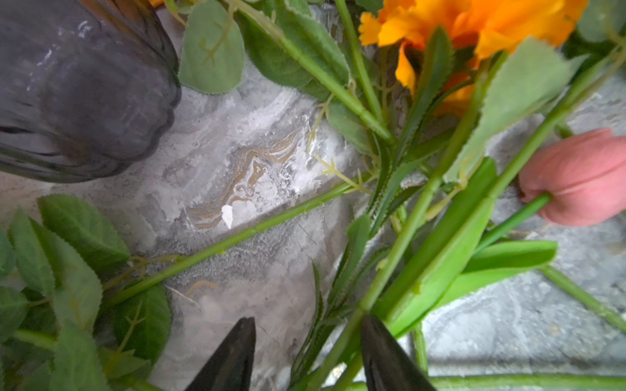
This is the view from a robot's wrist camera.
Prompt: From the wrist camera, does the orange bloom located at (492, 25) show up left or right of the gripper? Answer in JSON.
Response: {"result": "right"}

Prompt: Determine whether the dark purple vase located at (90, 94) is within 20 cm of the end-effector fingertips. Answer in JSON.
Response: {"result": true}

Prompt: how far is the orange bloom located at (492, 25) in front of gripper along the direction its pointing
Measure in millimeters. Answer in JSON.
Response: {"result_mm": 17}

